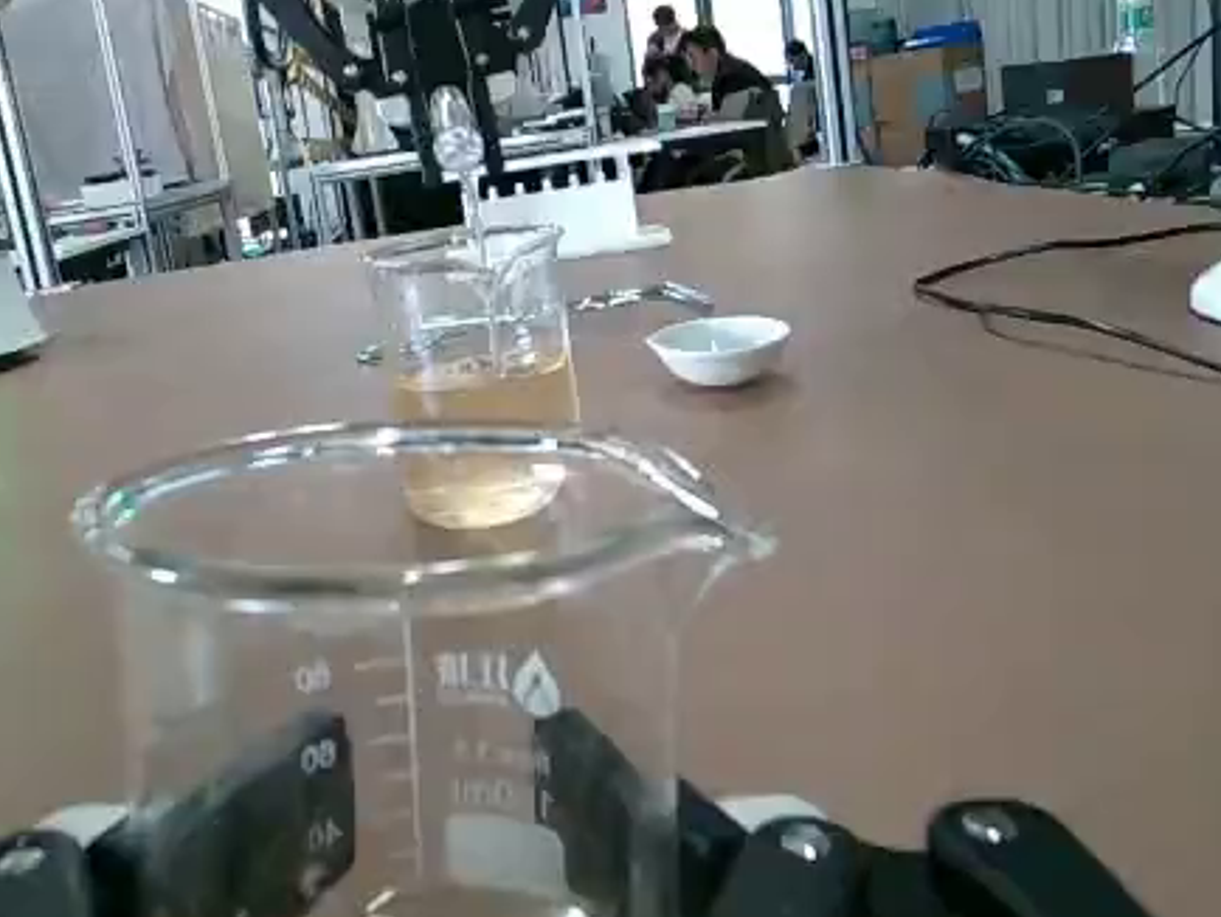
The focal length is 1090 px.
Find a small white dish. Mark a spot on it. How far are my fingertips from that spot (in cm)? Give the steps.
Where the fingertips would meet: pixel (456, 715), depth ~ 15.6 cm
Small white dish: pixel (721, 350), depth ~ 50.4 cm
Ahead = object depth - fingertip depth = 50.4 - 15.6 = 34.8 cm
Right of the fingertips ~ 10.3 cm
Down from the fingertips ~ -4.7 cm
Total distance = sqrt(ahead**2 + right**2 + down**2) = sqrt(34.8**2 + 10.3**2 + (-4.7)**2) = 36.6 cm
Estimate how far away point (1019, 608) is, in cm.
28.1
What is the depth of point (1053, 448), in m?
0.388
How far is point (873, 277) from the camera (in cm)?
73.5
